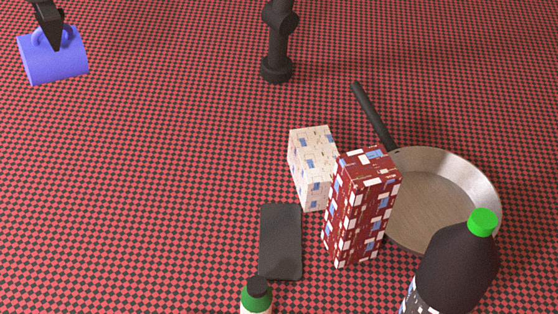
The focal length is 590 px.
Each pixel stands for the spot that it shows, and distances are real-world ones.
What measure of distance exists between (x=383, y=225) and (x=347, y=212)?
86 mm

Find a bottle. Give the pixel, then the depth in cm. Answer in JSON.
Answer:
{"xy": [256, 296], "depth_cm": 82.8}

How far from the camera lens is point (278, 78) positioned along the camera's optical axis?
4.075 ft

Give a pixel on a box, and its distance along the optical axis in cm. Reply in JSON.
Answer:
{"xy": [359, 204], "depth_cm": 84.4}

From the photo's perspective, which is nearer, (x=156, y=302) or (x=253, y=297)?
(x=253, y=297)

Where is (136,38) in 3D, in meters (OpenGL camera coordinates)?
(-0.322, 0.268, -1.335)

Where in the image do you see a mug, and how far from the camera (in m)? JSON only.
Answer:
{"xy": [50, 60], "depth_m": 0.840}

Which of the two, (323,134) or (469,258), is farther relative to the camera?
(323,134)

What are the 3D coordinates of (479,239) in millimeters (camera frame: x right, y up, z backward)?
(231, -95, -678)

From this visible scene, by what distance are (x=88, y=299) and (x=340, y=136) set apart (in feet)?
1.827

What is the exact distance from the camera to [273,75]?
123.7 cm

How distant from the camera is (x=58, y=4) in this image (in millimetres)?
1402

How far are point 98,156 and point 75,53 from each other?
293 mm

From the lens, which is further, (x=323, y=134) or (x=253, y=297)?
(x=323, y=134)

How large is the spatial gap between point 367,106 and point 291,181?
21.1cm

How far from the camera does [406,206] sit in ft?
3.479

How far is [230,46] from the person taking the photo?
1334mm

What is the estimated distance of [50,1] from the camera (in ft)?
2.555

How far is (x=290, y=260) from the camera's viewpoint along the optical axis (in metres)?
0.970

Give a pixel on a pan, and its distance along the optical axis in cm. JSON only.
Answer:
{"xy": [429, 187], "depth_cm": 109.2}

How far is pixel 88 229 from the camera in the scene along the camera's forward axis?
3.273ft
